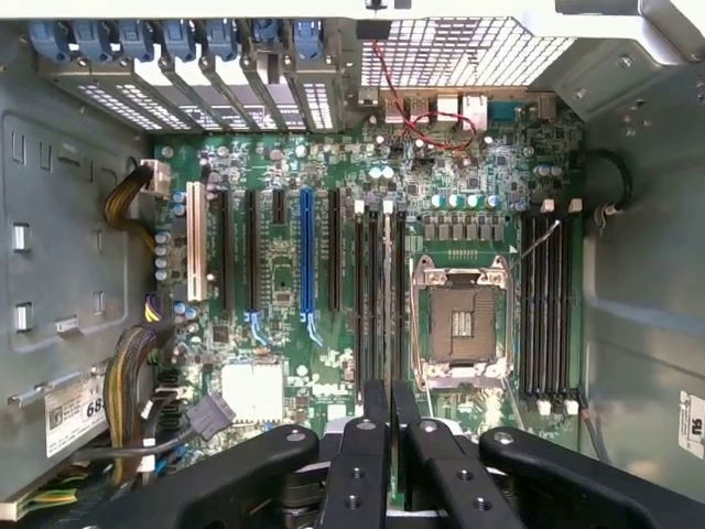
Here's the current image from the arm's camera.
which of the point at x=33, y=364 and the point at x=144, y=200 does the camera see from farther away point at x=144, y=200
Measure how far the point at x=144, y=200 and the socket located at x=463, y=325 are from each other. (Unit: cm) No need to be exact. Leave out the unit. 25
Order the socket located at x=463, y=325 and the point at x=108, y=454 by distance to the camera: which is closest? point at x=108, y=454
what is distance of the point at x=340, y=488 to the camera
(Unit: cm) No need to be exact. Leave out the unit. 8
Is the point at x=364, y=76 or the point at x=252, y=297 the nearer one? point at x=364, y=76
